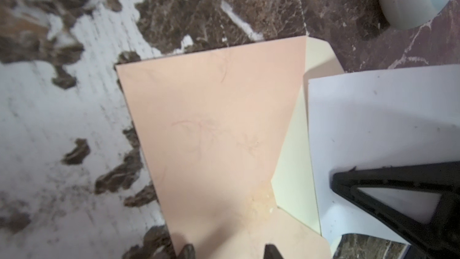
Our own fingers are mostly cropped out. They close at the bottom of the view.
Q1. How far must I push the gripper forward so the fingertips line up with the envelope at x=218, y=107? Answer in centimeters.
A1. Close to 3.5 centimeters.

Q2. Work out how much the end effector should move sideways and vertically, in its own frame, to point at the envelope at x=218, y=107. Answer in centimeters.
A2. Move 0.3 centimeters to the left and 5.5 centimeters up.

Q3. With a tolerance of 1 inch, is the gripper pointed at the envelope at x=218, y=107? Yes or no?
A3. no

